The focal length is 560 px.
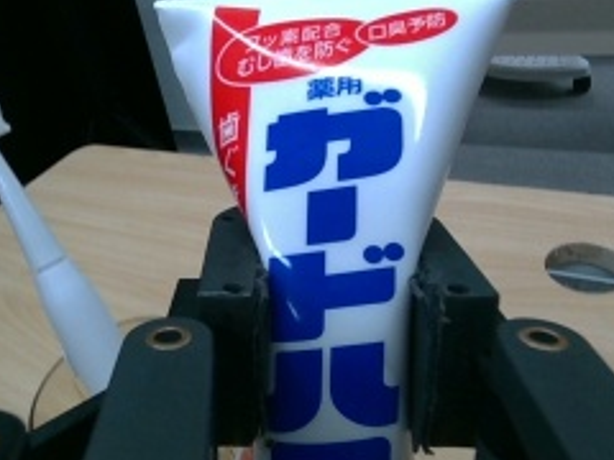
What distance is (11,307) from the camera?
0.433 meters

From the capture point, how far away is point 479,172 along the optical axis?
1.452m

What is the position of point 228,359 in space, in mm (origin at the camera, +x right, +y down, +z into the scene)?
(-11, 18, 77)

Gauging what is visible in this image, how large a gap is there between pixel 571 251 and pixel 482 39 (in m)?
0.341

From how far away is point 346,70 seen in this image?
3.19 inches

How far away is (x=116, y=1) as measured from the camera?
1345 millimetres

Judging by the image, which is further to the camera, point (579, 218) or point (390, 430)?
point (579, 218)

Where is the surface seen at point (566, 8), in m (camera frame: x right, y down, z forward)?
(0.550, -0.471, 1.197)

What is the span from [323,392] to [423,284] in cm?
2.2

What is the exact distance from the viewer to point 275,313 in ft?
0.273

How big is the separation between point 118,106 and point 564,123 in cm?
123.4

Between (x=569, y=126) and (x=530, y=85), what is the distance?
0.932 feet

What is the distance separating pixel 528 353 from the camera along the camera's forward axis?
2.70 inches

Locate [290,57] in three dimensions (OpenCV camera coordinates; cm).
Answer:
(-0.3, -2.6, 8.2)

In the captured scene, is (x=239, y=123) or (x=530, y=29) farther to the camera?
(x=530, y=29)

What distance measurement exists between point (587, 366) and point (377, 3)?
5.7 cm

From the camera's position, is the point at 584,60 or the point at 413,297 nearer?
the point at 413,297

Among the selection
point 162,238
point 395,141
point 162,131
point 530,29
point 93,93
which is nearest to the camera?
point 395,141

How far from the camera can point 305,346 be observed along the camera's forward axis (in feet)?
0.273

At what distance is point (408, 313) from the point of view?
0.276 ft

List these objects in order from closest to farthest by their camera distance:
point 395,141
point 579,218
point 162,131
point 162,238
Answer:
1. point 395,141
2. point 579,218
3. point 162,238
4. point 162,131

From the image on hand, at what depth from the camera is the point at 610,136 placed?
4.876 ft

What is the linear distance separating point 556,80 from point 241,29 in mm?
1820
